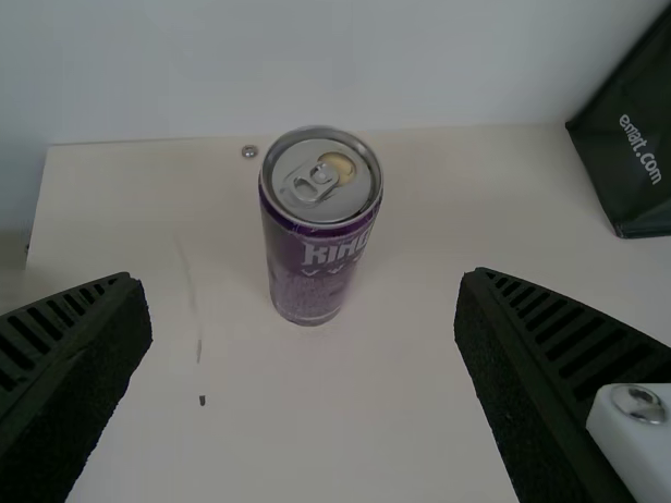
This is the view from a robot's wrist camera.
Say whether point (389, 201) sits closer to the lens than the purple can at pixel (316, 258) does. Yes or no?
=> no
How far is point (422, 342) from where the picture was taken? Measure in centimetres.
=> ~31.5cm
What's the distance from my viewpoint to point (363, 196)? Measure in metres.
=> ~0.186m
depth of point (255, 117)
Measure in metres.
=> ~0.356m
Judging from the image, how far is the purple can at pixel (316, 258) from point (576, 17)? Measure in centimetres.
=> ~28.2cm
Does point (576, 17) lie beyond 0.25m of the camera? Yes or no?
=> yes
